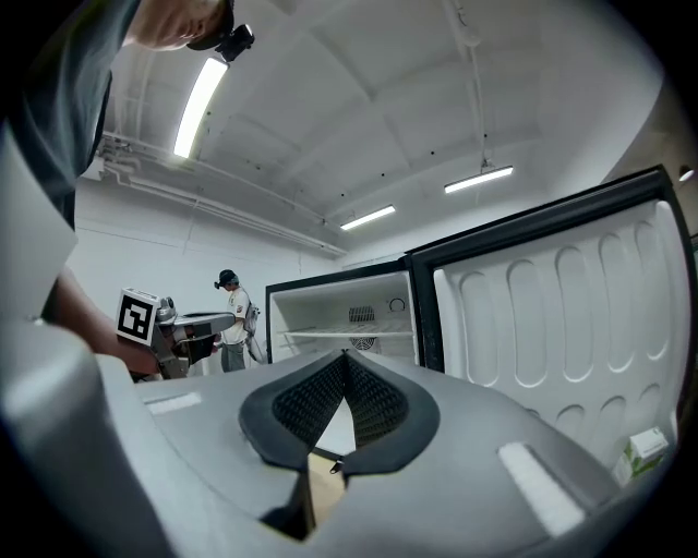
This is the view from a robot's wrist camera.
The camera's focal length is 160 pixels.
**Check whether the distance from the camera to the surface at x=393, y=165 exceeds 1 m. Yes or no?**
Yes

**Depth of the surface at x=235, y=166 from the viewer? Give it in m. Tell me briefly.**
From where the picture was taken, the surface at x=235, y=166 is about 2.426 m away.

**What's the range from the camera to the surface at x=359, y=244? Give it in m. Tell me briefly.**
The distance between the lens and the surface at x=359, y=244 is 4.940 m.

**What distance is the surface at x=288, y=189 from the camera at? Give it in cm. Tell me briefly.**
The range from the camera to the surface at x=288, y=189 is 338.7 cm.

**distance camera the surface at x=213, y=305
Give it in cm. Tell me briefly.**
The range from the camera to the surface at x=213, y=305 is 237.9 cm.

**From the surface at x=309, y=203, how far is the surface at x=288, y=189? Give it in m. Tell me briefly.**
Straight-line distance, the surface at x=309, y=203 to the surface at x=288, y=189: 0.705 m.

